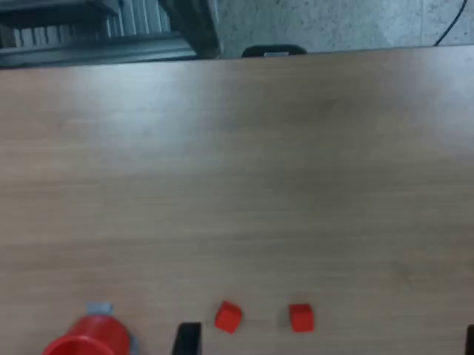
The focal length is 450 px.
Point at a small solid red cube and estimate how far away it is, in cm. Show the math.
Pixel: (229, 313)
Edges: (222, 330), (234, 305)
Apparent span = sqrt((234 - 222)^2 + (330 - 305)^2) = 28 px
Physical span: about 3.4 cm
Depth = focal length * physical span / apparent span = 450 * 3.4 / 28 = 54.6 cm
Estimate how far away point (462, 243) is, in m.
0.56
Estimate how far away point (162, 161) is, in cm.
54.4
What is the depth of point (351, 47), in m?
1.22
